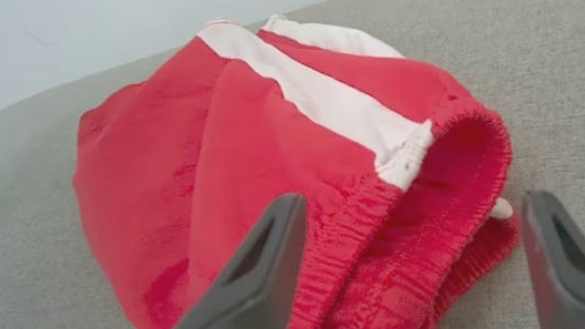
Seen from the camera, pixel (367,127) lies at a depth of 7.7 in.
The Euclidean distance from pixel (330,264) to pixel (367,127) measures 2.4 in.
The vector from pixel (584,186) to pixel (106,31) has a length of 29.4 in.
Looking through the camera, pixel (330,264) is about 6.1 in away.
Looking through the camera, pixel (136,135) is about 12.8 in away.
In camera coordinates, pixel (404,273) has a depth of 6.0 in.
